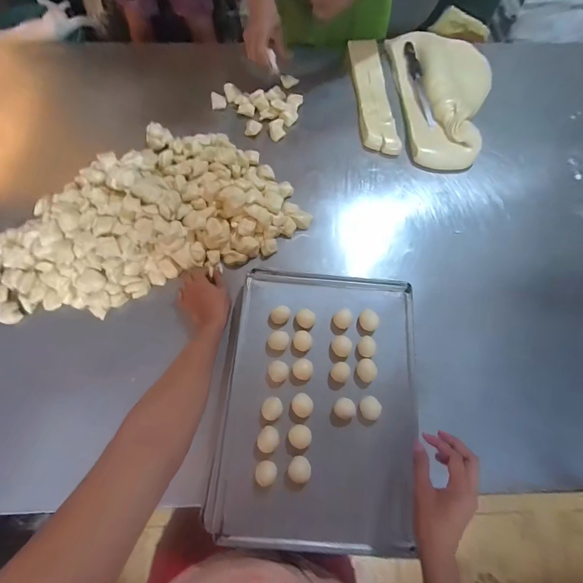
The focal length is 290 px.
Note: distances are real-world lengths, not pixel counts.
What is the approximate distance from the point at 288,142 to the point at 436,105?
0.40m

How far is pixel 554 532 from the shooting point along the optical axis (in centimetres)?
123.8

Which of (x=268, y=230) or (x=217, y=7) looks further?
(x=217, y=7)

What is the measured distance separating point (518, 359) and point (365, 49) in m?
0.94

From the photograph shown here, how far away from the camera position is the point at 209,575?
0.41 meters

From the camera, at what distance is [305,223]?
0.69m

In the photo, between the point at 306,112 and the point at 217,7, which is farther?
the point at 217,7

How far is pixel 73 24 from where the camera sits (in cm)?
131.7

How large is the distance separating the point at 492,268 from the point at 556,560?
1.44 meters

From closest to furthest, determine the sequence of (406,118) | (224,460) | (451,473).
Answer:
(451,473), (224,460), (406,118)

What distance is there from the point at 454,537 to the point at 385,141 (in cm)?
79.8

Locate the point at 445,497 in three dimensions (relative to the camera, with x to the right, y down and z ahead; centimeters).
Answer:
(20.1, 27.0, 38.4)

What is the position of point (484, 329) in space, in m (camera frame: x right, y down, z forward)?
(0.468, 0.091, 0.710)

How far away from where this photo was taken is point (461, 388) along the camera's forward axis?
2.308 ft

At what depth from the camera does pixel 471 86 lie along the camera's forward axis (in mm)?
792

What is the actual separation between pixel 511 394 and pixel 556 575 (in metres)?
1.30

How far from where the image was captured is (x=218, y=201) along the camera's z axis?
63.7 cm

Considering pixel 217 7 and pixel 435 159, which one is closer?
pixel 435 159

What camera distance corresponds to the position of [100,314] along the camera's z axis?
0.61 m

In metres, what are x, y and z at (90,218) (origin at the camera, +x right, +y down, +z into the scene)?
(-0.403, -0.147, 0.587)

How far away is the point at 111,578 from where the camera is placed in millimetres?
238

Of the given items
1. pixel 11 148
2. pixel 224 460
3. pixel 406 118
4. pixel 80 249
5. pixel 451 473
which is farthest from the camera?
pixel 11 148

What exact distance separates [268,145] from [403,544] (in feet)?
2.88
